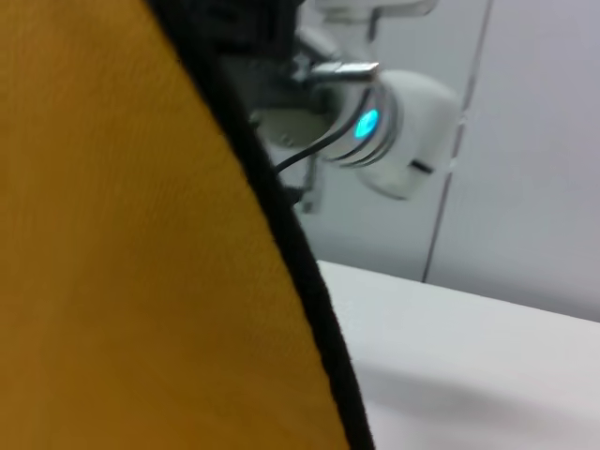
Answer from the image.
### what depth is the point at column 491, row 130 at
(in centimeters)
I'd say 71.0 cm.

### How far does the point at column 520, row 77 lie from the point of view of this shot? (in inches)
26.6 in.

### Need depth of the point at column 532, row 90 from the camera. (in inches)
Estimated at 26.7 in.

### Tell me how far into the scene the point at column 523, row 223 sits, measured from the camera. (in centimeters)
76.0 cm or so.

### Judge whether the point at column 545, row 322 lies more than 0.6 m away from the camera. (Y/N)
Y

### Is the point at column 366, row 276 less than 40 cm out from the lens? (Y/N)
N

